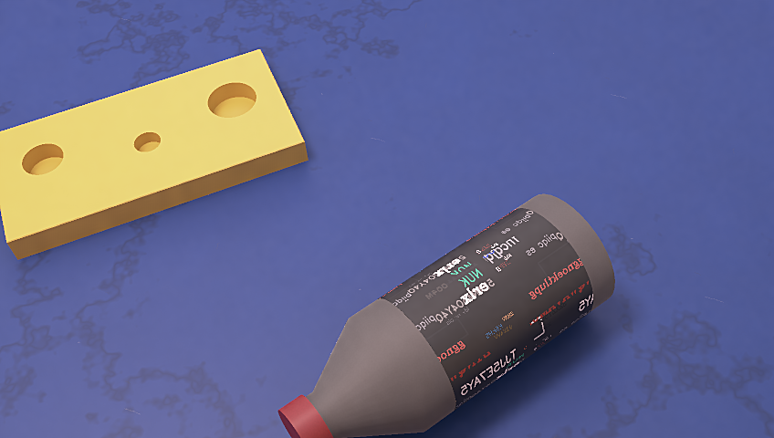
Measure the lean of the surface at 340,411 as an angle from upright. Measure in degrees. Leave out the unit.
47
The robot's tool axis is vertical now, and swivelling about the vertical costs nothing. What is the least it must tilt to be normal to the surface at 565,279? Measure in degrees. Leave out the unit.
45
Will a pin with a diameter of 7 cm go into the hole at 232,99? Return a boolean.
false
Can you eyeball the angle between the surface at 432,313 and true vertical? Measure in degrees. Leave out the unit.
86
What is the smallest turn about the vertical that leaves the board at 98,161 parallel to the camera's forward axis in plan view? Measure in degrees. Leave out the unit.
73
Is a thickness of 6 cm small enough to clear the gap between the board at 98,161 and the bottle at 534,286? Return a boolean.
true
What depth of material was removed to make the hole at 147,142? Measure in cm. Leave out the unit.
1
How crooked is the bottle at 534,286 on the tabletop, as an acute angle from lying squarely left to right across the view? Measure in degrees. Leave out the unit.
36
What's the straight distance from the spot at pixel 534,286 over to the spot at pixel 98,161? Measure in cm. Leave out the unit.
29
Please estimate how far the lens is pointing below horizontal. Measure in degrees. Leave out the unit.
52
